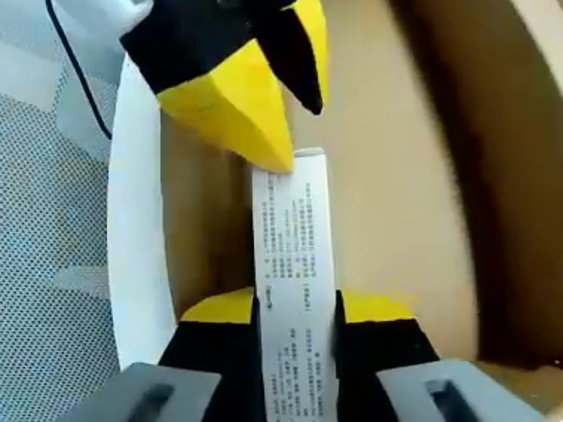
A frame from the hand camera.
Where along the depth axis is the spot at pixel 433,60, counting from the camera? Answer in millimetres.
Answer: roughly 175 mm
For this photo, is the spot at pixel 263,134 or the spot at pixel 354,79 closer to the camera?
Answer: the spot at pixel 263,134
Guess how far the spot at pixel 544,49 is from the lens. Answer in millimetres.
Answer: roughly 80 mm
